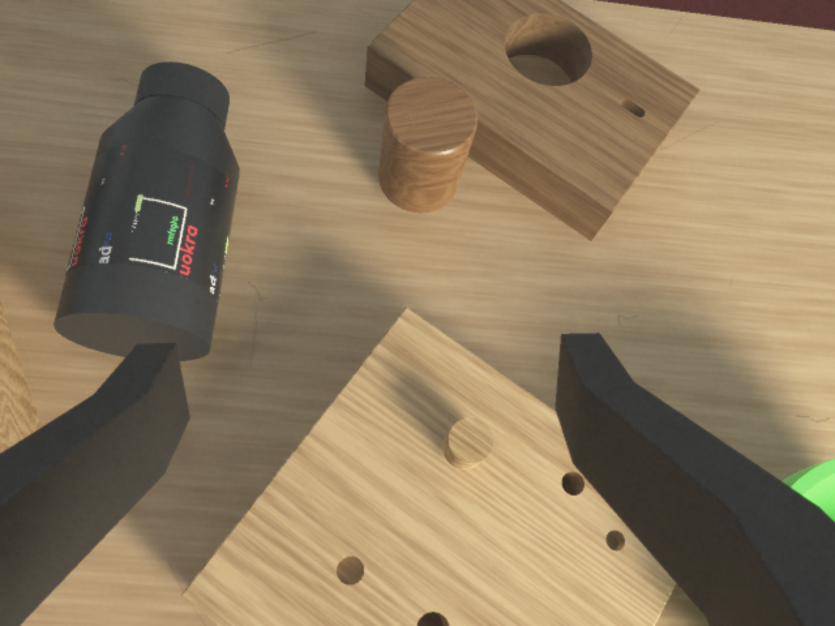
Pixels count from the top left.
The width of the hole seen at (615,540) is 0.6cm.
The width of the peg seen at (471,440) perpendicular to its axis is 1.3cm.
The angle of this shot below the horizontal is 69 deg.
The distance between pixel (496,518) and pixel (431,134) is 12.1cm.
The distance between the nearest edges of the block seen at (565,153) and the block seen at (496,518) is 7.3cm.
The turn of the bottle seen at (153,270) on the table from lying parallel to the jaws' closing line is 85 deg.
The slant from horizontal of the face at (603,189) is 0 deg.
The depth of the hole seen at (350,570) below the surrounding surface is 0.4cm.
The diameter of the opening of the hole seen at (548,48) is 3.4cm.
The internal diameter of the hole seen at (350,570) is 0.8cm.
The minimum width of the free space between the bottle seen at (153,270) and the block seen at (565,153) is 5.4cm.
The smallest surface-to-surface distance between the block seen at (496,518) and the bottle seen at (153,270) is 4.0cm.
